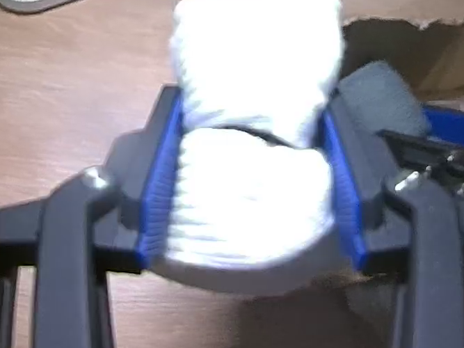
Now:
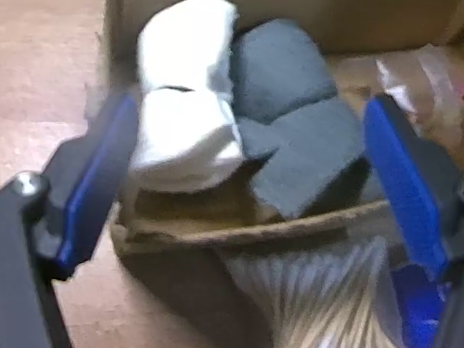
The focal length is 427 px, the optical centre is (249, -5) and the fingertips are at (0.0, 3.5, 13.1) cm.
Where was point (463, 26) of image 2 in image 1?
out of view
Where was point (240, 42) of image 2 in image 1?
[340, 86]
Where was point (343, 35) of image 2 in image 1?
[423, 78]
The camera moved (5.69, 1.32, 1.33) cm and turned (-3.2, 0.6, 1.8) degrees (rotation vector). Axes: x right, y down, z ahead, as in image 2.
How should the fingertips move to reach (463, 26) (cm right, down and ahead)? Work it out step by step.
Match in image 1: out of view, so can't triangulate
Estimated depth ≈ 28.3 cm
Right of the camera ≈ 15.7 cm
Down from the camera ≈ 2.3 cm
From the fingertips = (right, down, depth) - fingertips = (15.7, 2.3, 28.3) - (0.0, 3.5, 13.1) = (15.7, -1.2, 15.2) cm
Would the fingertips close on that exact spot? no
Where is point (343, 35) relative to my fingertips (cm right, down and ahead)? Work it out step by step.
Match in image 1: (423, 78)
Lens distortion: too large to triangulate
Estimated depth ≈ 25.2 cm
Right of the camera ≈ 5.7 cm
Down from the camera ≈ 2.4 cm
From the fingertips = (right, down, depth) - fingertips = (5.7, 2.4, 25.2) - (0.0, 3.5, 13.1) = (5.7, -1.1, 12.1) cm
Would the fingertips close on that exact spot? no
